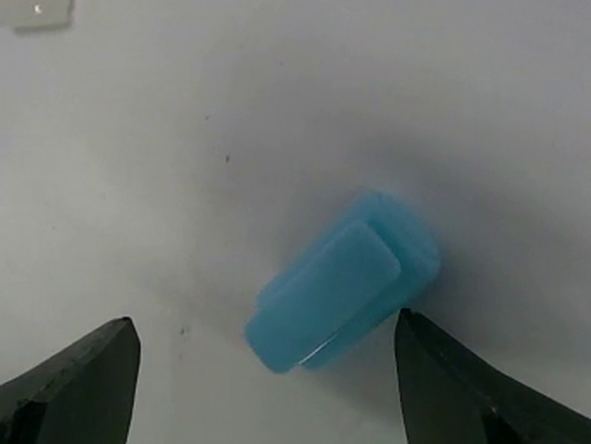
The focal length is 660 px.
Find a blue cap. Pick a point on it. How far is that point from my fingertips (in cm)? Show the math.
Where the fingertips would meet: at (266, 332), depth ≈ 14.9 cm
Blue cap: at (374, 258), depth ≈ 13.8 cm
Forward = object depth − fingertip depth = 13.8 − 14.9 = -1.1 cm
Right of the fingertips ≈ 2.3 cm
Down from the fingertips ≈ -1.7 cm
Total distance = √(forward² + right² + down²) = √((-1.1)² + 2.3² + (-1.7)²) = 3.1 cm
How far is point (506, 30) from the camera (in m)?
0.131
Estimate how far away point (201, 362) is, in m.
0.179
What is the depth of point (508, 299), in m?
0.140
